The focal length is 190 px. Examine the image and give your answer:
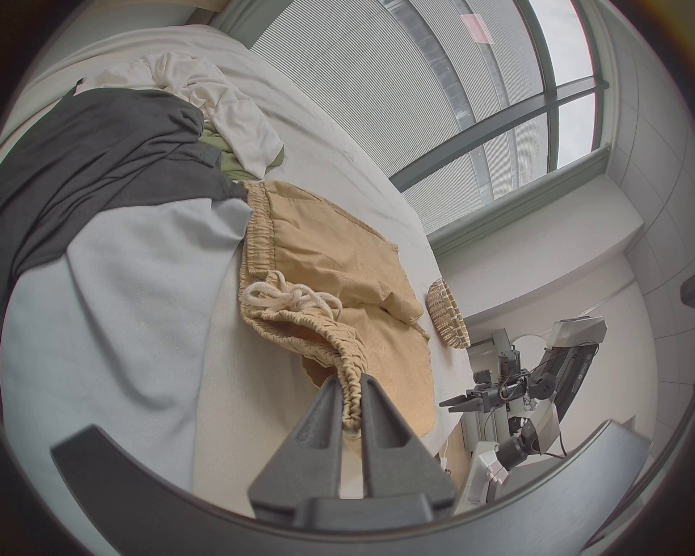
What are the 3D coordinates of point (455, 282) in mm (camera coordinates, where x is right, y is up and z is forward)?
(1206, -47, 1905)

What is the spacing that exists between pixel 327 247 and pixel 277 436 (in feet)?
0.703

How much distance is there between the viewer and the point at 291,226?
208 millimetres

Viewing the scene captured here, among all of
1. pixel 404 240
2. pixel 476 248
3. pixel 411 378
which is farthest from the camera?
pixel 476 248

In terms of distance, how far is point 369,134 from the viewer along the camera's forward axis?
41.90 inches

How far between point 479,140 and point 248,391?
1.726 meters

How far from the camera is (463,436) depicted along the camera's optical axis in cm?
152.9

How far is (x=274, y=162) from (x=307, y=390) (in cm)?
34.6

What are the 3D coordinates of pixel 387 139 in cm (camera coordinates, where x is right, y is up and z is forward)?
(28.4, 96.5, 111.1)

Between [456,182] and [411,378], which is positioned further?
[456,182]

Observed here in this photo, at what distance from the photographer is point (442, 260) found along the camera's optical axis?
2.044 meters

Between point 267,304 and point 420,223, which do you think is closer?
point 267,304

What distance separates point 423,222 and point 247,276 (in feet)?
6.056

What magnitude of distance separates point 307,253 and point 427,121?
4.760 feet

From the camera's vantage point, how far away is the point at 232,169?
0.206m

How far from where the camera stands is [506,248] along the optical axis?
1.595 m

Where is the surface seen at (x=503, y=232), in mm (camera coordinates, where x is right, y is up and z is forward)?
(1705, 501, 1639)

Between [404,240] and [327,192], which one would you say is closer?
[327,192]

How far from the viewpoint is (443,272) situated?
201.3cm

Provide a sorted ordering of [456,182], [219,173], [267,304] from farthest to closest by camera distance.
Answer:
[456,182], [219,173], [267,304]

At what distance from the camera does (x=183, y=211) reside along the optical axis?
0.120 meters

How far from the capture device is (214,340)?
0.136 metres

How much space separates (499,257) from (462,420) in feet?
6.233
